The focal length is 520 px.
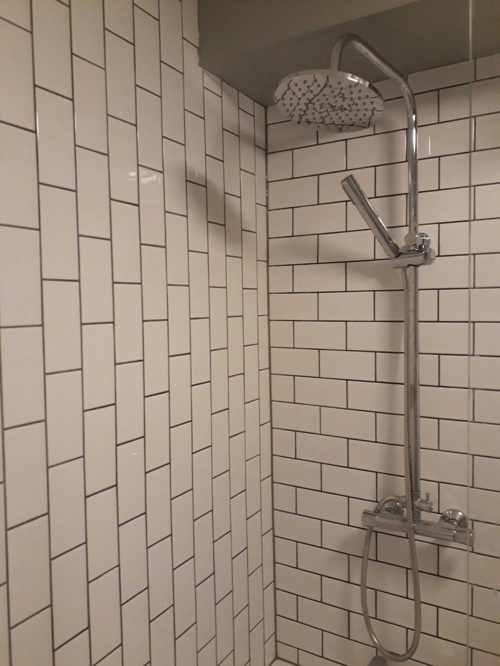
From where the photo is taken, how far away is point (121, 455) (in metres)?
1.00

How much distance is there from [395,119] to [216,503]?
1.05m

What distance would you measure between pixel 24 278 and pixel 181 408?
18.5 inches

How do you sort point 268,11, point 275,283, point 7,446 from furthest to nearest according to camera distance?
point 275,283 > point 268,11 > point 7,446

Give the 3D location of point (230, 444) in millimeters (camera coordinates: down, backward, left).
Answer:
(286, -1337, 50)

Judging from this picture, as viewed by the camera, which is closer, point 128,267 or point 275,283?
point 128,267

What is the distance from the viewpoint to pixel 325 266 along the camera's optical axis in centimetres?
142

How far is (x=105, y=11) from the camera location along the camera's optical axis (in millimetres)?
951

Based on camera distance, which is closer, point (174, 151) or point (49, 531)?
point (49, 531)

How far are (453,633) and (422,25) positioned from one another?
4.58 feet

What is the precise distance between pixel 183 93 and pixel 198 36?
16 cm

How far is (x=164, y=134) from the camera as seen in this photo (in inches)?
43.4

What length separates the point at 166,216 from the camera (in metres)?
1.10

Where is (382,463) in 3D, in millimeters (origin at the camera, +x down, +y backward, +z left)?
(341, -1362, -347)

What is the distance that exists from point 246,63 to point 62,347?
2.61ft

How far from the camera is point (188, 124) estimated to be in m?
1.17

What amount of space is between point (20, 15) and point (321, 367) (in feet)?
3.37

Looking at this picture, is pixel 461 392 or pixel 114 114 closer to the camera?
pixel 114 114

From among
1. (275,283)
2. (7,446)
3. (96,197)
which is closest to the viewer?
(7,446)

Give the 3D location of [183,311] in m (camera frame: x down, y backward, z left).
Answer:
(-0.05, -1.16, 0.15)

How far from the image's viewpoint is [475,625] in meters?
0.92

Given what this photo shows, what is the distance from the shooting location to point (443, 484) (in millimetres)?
1282

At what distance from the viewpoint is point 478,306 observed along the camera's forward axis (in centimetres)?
89
